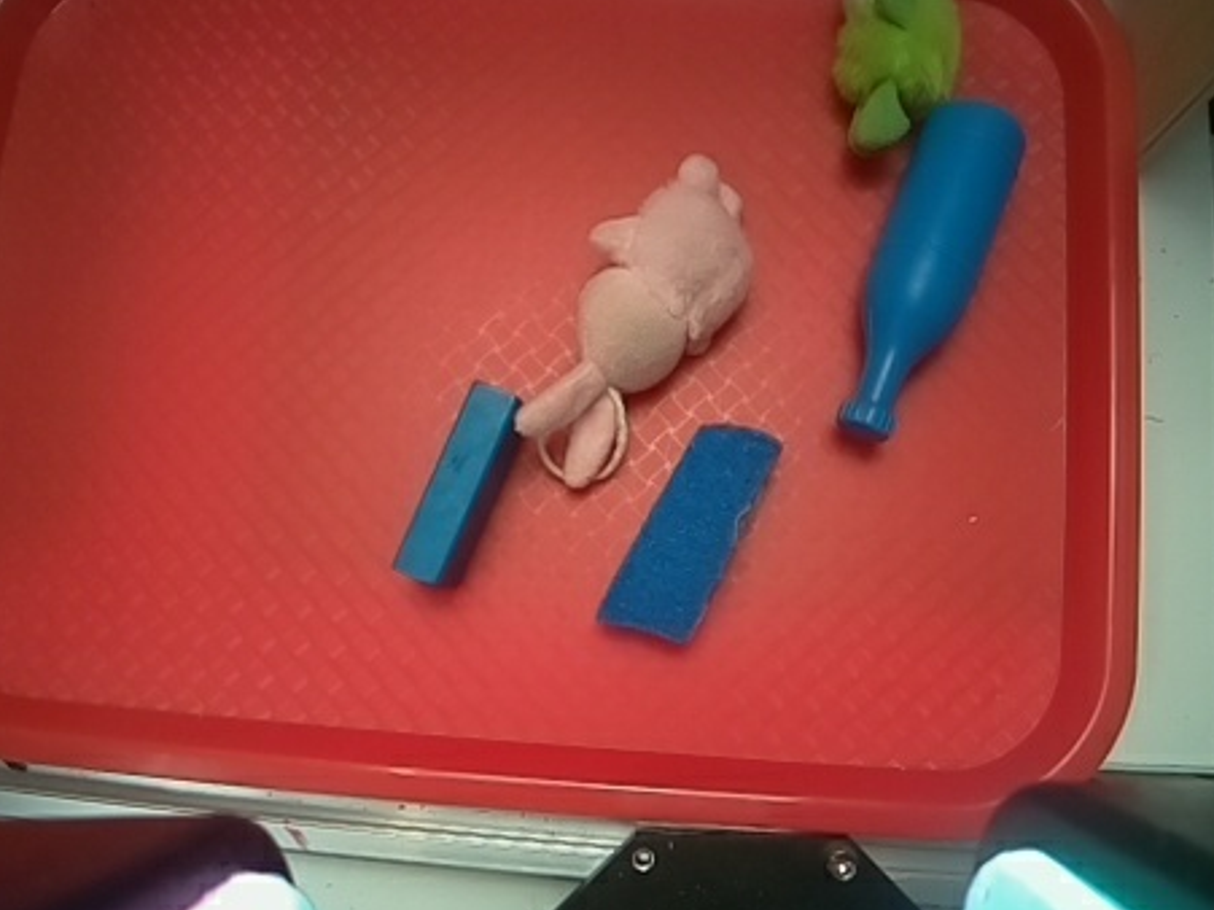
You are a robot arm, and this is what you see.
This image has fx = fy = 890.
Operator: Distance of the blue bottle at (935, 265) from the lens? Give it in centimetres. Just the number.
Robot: 26.4
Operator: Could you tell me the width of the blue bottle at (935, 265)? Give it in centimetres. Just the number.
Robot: 3.2
